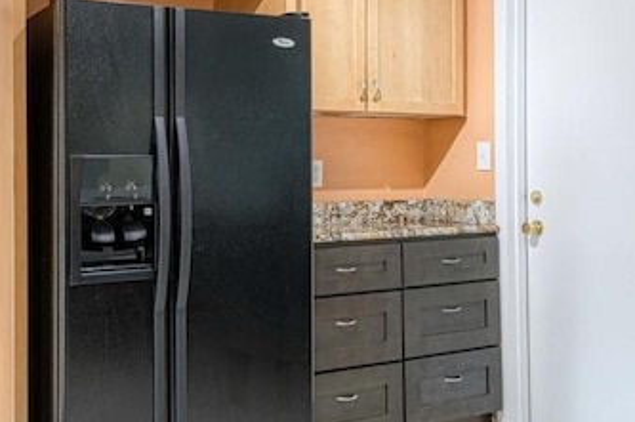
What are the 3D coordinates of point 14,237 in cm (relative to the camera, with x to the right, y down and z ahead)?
(-93, 8, 253)

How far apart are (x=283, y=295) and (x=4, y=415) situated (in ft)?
3.15

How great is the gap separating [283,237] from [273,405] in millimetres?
545

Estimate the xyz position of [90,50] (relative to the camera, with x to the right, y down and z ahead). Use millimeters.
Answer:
(-658, -464, 2352)

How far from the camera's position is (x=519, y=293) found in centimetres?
369

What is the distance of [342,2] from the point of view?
3.47 metres

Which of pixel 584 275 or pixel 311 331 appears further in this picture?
pixel 584 275

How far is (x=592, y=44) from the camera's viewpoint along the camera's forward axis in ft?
11.0

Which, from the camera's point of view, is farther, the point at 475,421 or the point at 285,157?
the point at 475,421

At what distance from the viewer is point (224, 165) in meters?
2.59

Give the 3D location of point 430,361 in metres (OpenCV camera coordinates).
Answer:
(0.46, 0.61, 3.49)

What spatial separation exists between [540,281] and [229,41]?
6.03ft

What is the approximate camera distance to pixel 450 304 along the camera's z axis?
3.54 m

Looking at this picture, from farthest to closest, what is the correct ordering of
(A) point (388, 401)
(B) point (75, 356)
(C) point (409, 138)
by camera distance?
(C) point (409, 138)
(A) point (388, 401)
(B) point (75, 356)

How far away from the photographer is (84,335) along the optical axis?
2.42m

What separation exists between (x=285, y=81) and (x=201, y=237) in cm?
58

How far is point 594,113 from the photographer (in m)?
3.36

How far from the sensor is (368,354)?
3321 mm

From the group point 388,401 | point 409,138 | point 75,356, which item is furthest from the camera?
point 409,138

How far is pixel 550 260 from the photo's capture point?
11.8ft

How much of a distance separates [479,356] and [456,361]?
13cm

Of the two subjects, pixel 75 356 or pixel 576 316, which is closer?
pixel 75 356

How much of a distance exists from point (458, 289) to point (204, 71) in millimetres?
1581
